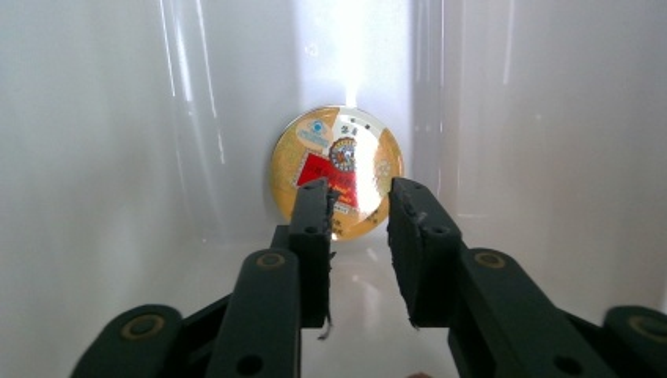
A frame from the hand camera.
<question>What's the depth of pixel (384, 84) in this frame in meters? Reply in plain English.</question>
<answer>About 0.193 metres.</answer>
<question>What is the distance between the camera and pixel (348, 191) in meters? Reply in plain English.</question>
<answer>I'd say 0.176 metres.</answer>
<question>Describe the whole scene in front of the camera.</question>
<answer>A black two-fingered gripper reaches into a glossy white bin or container. Past its fingertips is a round, shiny object with gold, white and red printing on it. Light reflects off the smooth white walls.</answer>
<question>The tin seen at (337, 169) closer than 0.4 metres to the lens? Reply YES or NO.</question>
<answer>YES</answer>
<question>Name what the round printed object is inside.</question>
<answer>A white bin or container</answer>
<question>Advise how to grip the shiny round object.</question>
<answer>Grip it gently by its opposite edges</answer>
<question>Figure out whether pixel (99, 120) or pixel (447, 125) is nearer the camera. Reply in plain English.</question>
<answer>Looks like pixel (99, 120).</answer>
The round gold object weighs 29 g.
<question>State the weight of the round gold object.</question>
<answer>The round gold object weighs 29 g.</answer>
